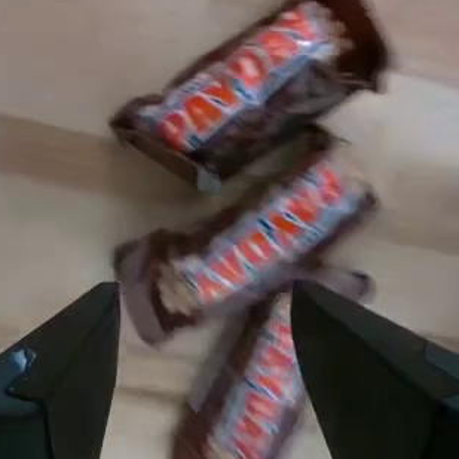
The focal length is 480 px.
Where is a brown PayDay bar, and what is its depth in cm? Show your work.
Location: (308, 57)
Edges: (167, 162), (363, 8)
Apparent size = sqrt((363 - 167)^2 + (162 - 8)^2) = 249 px
Real size: about 6.9 cm
Depth = focal length * real size / apparent size = 480 * 6.9 / 249 = 13.3 cm
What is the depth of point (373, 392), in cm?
7.2
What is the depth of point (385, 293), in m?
0.178
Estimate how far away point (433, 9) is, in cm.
15.2
